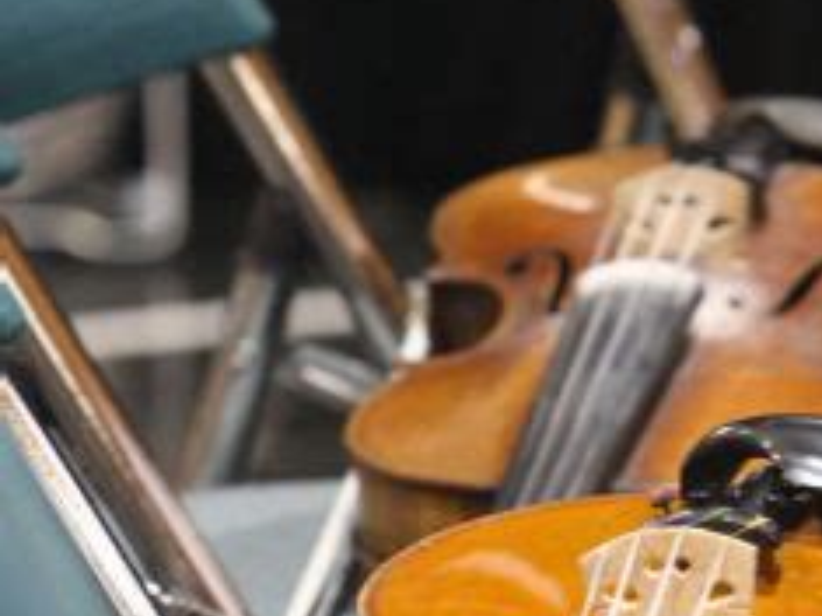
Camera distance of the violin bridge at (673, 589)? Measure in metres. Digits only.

1.81

